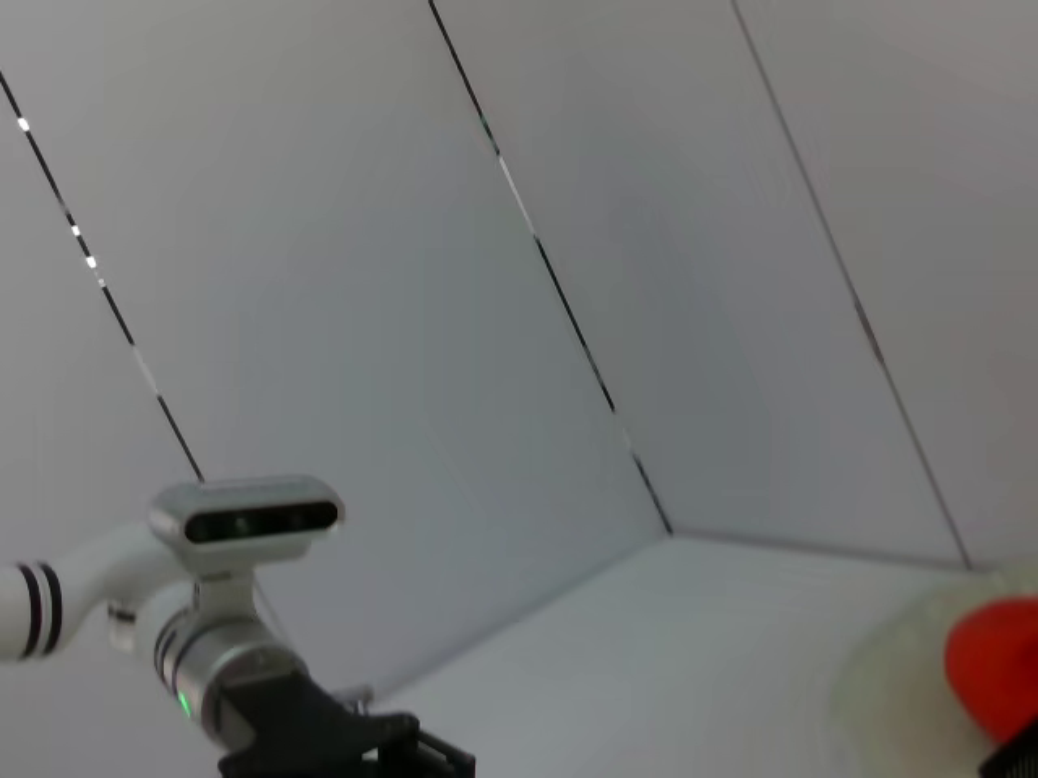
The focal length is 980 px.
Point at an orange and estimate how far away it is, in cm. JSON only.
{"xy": [999, 665], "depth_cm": 46.6}
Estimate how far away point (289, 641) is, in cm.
93.2
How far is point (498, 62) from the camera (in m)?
0.936
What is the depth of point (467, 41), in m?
0.968
